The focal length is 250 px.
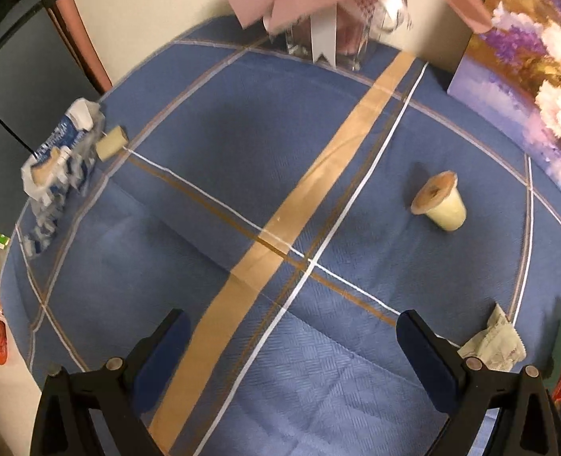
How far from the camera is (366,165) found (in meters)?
0.20

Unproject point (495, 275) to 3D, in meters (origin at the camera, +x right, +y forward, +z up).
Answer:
(0.195, 0.156, -0.040)

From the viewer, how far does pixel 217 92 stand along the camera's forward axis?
25.7 cm

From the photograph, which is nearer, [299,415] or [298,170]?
[299,415]

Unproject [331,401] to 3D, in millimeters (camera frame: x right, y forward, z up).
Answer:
(34, 137, -121)

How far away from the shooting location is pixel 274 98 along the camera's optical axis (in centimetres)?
24.4

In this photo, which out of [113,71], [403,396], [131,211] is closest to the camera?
[403,396]

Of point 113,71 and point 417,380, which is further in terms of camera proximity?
point 113,71

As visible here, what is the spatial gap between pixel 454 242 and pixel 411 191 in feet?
0.20

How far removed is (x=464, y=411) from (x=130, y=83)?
1.634ft

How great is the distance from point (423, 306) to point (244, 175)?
18.1 centimetres

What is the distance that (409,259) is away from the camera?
170 mm

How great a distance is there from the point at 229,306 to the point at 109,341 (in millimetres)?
124

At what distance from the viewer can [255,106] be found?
24.0cm

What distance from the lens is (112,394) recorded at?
46 millimetres

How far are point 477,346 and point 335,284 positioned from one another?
132 millimetres

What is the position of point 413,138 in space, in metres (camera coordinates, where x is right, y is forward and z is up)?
(0.134, 0.213, 0.094)

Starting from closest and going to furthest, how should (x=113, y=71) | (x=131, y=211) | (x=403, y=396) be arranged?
(x=403, y=396) < (x=131, y=211) < (x=113, y=71)

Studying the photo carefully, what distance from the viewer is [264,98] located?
0.24 metres

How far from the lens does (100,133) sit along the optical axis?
24.8cm

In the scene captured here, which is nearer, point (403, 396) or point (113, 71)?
point (403, 396)

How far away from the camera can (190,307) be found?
169 millimetres

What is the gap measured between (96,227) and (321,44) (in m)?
0.30
